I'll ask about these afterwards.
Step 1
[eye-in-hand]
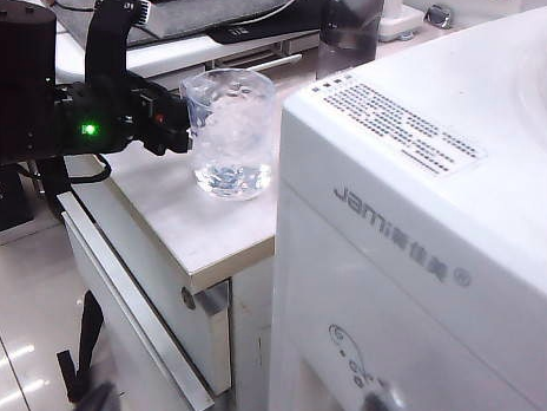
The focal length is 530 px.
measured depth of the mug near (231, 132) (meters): 0.451
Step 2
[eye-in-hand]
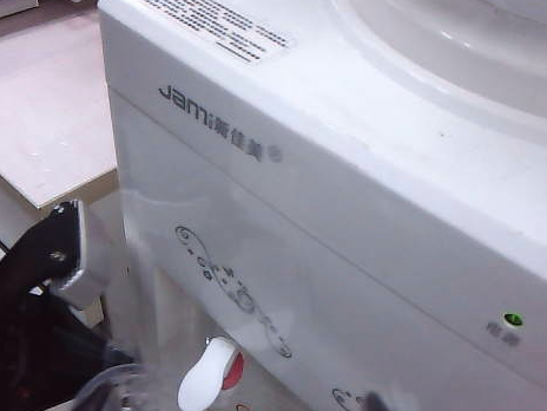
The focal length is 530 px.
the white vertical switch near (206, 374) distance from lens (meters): 0.287
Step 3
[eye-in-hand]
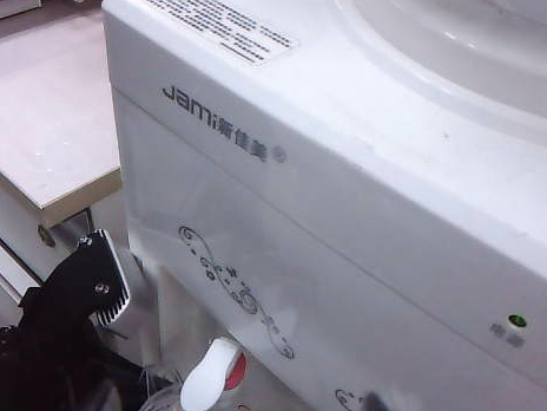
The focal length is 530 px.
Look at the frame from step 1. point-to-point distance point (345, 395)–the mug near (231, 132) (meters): 0.247
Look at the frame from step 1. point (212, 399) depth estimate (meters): 0.559
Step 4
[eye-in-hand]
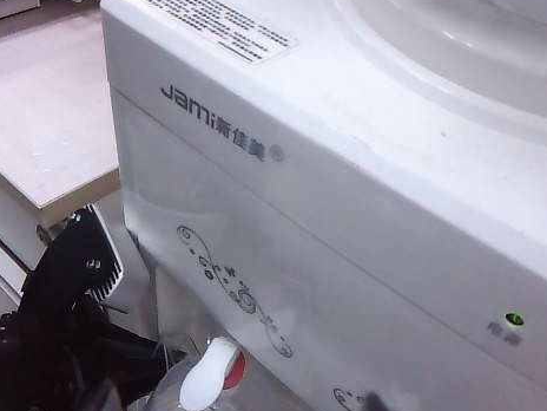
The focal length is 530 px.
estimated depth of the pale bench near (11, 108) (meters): 0.496
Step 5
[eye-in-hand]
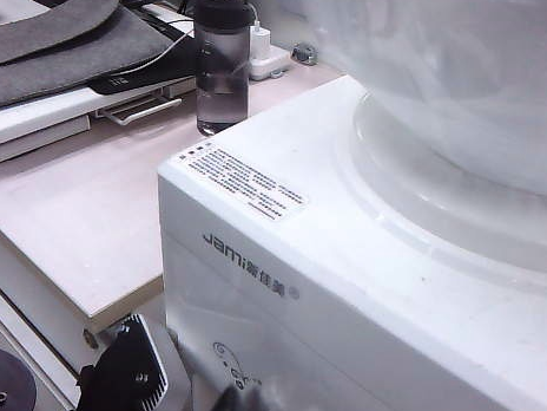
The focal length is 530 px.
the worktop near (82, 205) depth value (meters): 0.597
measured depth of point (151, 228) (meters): 0.573
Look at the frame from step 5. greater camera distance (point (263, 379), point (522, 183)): point (263, 379)
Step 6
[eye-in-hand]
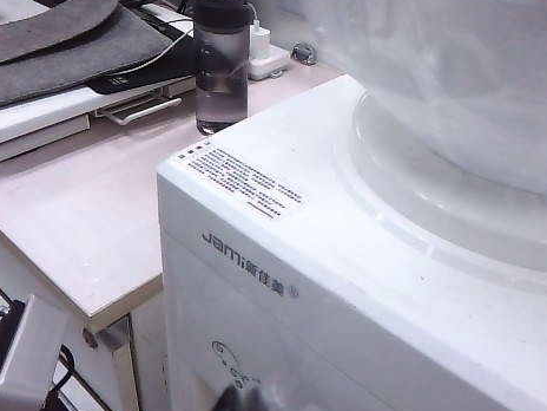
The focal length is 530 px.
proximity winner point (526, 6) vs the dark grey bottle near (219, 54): point (526, 6)
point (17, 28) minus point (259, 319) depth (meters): 0.486
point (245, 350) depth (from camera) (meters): 0.308
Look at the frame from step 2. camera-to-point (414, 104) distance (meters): 0.195
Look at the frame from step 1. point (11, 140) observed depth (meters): 0.391
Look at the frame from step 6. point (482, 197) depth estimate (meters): 0.257
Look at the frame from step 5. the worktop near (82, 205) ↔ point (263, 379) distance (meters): 0.370
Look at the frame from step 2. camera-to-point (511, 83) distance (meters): 0.190
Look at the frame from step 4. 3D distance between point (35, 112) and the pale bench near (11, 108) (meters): 0.023
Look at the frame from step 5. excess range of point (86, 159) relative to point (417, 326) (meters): 0.447
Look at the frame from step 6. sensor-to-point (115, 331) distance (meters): 0.517
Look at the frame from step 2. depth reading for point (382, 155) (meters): 0.176
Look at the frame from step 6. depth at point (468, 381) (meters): 0.204
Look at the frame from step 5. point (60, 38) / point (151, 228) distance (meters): 0.357
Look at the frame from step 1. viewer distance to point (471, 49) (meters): 0.270
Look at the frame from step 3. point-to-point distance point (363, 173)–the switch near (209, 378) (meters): 0.163
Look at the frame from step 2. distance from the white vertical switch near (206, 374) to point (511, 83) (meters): 0.204
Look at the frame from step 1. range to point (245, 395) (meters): 0.563
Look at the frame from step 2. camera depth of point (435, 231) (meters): 0.165
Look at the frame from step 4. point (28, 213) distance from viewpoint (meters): 0.454
